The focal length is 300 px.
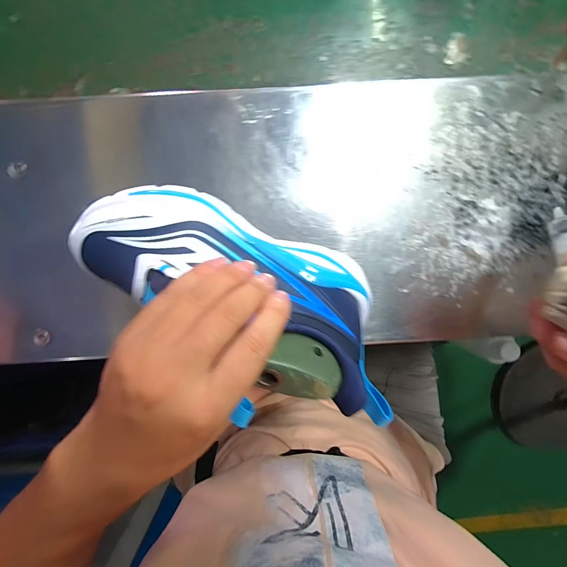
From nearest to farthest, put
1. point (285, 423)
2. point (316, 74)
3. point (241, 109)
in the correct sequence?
point (241, 109) < point (316, 74) < point (285, 423)

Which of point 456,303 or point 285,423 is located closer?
point 456,303

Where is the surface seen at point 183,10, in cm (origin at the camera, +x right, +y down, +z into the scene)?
(-9.5, -25.6, 29.1)

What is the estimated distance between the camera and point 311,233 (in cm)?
28.7

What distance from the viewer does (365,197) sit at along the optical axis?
0.29m

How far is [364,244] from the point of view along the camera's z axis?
0.29 meters

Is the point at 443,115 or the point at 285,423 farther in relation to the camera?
the point at 285,423

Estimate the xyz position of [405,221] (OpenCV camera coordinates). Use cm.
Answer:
(11.4, -5.8, 28.9)

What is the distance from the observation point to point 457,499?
106.8 centimetres

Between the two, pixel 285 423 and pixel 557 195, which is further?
pixel 285 423

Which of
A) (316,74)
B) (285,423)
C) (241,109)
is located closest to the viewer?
(241,109)

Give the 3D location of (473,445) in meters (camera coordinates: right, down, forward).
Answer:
(0.654, 0.562, 1.051)

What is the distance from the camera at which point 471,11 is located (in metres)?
0.30

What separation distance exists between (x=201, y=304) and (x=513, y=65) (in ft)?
1.20

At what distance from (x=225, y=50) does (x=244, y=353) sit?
0.30m

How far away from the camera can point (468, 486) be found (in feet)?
3.46

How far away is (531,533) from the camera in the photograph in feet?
2.60

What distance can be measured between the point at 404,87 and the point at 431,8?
0.266ft

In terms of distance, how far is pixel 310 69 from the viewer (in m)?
0.30

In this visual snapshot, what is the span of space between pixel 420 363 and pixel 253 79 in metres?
0.43

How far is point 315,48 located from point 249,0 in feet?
0.24

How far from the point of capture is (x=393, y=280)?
0.29m

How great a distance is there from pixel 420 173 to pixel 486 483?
1.20 meters
